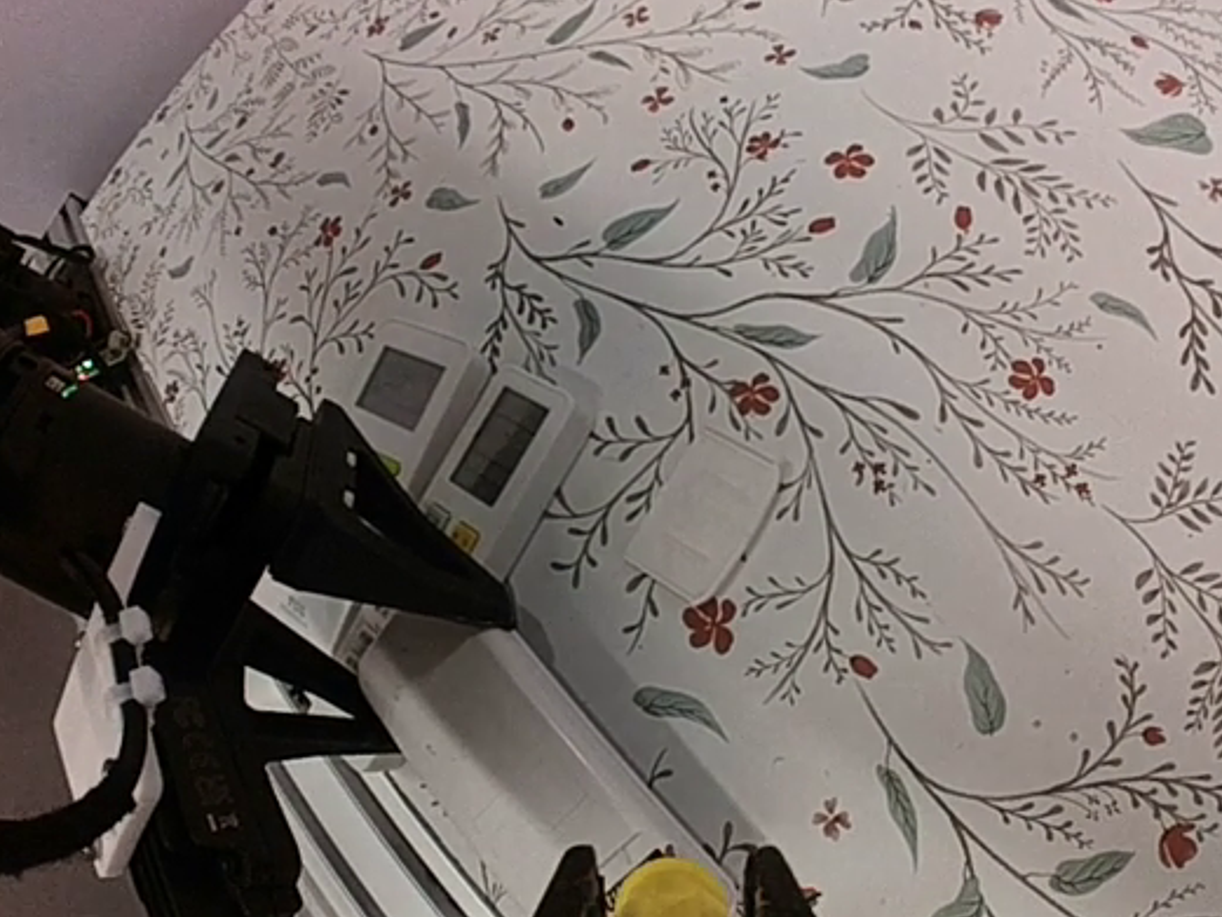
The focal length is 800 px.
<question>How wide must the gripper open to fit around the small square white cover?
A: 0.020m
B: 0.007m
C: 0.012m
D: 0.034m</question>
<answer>D</answer>
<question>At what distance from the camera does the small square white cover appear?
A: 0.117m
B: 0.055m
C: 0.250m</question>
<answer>C</answer>
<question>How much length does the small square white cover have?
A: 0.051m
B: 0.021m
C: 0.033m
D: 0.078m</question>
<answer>A</answer>
